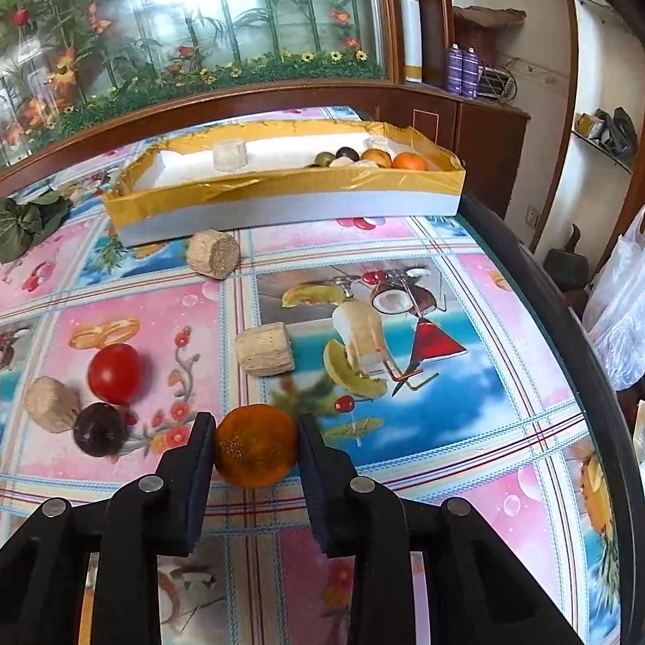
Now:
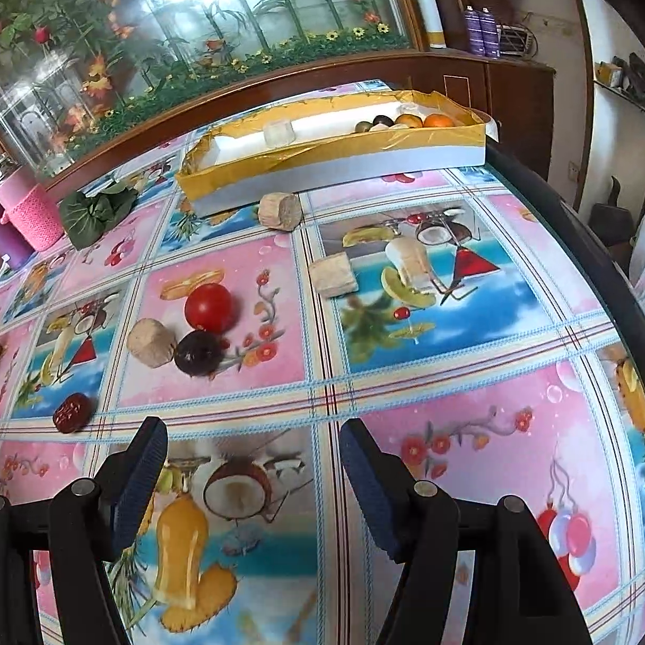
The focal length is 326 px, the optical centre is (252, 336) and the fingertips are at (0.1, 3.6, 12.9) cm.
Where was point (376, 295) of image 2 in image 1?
[315, 377]
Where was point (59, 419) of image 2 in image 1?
out of view
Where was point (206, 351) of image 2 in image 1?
[106, 432]
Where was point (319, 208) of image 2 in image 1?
[260, 252]
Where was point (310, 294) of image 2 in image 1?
[235, 368]
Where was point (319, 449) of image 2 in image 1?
[233, 566]
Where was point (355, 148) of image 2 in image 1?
[311, 185]
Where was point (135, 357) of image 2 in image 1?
[33, 420]
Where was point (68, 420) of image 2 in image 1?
out of view
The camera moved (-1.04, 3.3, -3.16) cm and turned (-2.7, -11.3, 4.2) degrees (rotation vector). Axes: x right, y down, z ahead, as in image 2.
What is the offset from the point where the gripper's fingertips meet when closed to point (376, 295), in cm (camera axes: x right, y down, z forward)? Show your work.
Match in image 1: (315, 377)
Lens distortion: small
Without the rotation = (315, 377) rotated by (2.7, 11.3, -4.2) degrees = (387, 356)
Shift in y = 356 - 295 = 61 px
Pixels from centre = 356 - 336 = 20 px
Depth = (focal length * move down - pixels from centre * move ahead) / shift = (326 * 3.3 - 20 * (-3.16)) / 61 = (1075.8 - (-63.2)) / 61 = 1139 / 61 = 18.7 cm
Right of the camera ~ 7.6 cm
Down from the camera ~ -2.5 cm
Offset = (right, down, depth) - fingertips = (7.6, -2.5, 18.7) - (0.1, 3.6, 12.9) = (7.5, -6.1, 5.8) cm
Between the fingers? no
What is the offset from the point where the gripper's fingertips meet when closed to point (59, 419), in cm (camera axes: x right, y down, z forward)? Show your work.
Match in image 1: out of view, so can't triangulate
Depth by eye ~ 18.6 cm
Right of the camera ~ -12.9 cm
Down from the camera ~ 5.5 cm
Offset = (right, down, depth) - fingertips = (-12.9, 5.5, 18.6) - (0.1, 3.6, 12.9) = (-13.0, 1.9, 5.7) cm
Between the fingers? no
